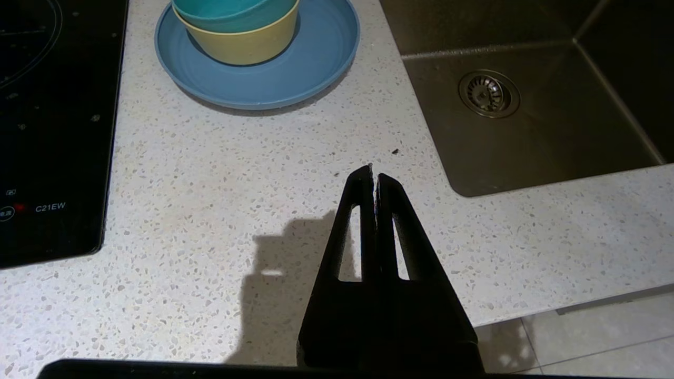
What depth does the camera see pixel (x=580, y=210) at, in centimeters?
29.8 centimeters
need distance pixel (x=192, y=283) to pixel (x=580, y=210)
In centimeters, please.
32.9 centimeters
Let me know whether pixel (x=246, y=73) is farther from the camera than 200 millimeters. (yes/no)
Yes
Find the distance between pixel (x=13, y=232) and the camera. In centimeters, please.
26.1 centimeters
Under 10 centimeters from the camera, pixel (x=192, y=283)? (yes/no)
No
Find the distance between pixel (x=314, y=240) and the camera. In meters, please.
0.273 meters
